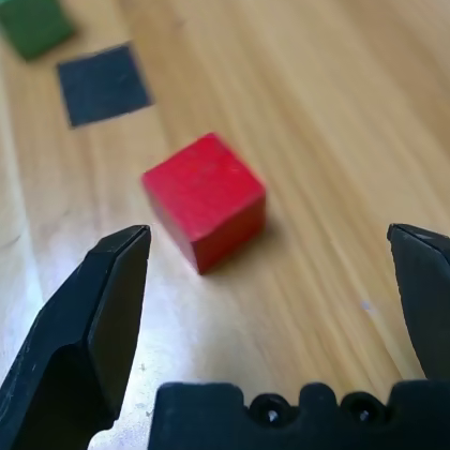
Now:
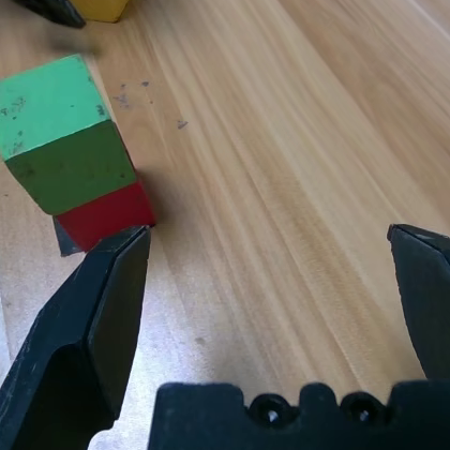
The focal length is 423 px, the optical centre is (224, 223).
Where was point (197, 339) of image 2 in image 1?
hidden
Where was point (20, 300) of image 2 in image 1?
[35, 153]
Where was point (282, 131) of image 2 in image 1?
[270, 26]
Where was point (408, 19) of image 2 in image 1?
out of view
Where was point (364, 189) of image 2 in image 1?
[340, 74]
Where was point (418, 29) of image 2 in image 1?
out of view
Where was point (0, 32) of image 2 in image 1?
out of view
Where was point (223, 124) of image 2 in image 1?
[217, 19]
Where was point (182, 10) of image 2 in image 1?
out of view
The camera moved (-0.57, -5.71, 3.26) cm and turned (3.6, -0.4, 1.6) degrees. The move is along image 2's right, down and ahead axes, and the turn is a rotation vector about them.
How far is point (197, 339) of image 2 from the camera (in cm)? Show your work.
Match in image 1: hidden, so can't triangulate
Depth by eye: about 18.6 cm
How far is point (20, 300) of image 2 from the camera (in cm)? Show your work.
Match in image 1: (35, 153)
Lens distortion: small
Corrected for the turn = (35, 153) rotated by (-3.6, 0.4, -1.6) degrees = (39, 185)
Shift in y = 185 - 300 = -115 px
Pixels from centre = 185 - 223 = -38 px
Depth = (focal length * move down - pixels from centre * move ahead) / shift = (423 * (-5.71) - (-38) * 3.26) / (-115) = (-2415.33 - (-123.88)) / (-115) = -2291.45 / (-115) = 19.9 cm
